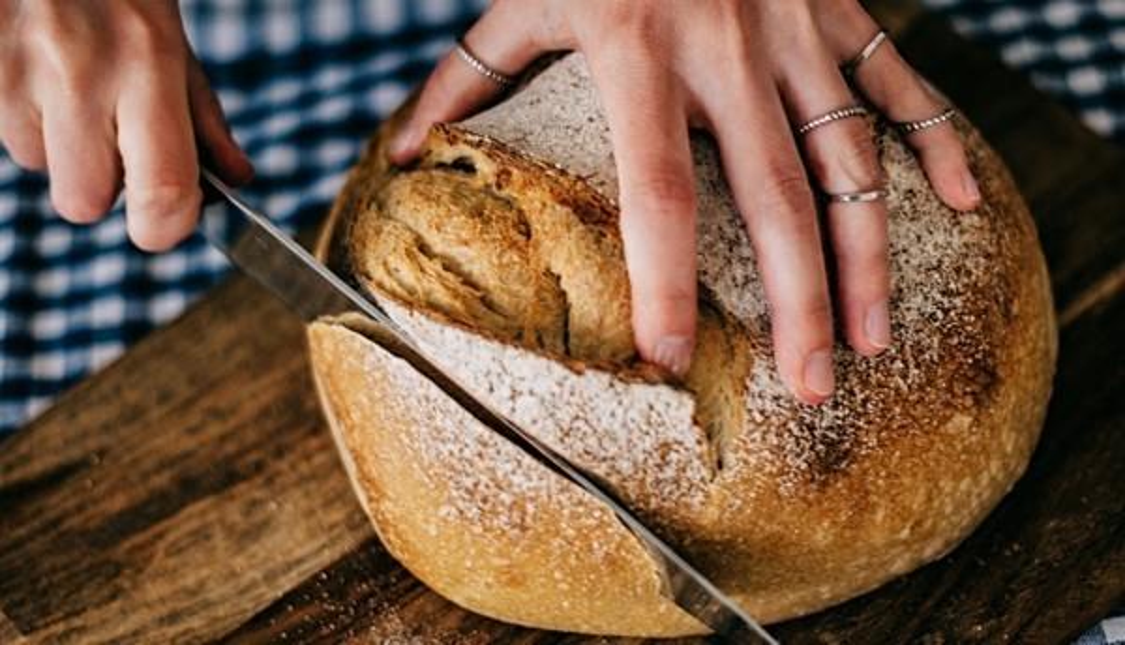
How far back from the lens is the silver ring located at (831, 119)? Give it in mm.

It's 600 mm away.

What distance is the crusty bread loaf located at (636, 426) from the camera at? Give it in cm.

Looks like 58.3 cm.

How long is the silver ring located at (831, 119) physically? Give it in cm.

Estimated 1.9 cm.

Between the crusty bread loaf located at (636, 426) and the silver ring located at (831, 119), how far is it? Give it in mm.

It comes to 100 mm.

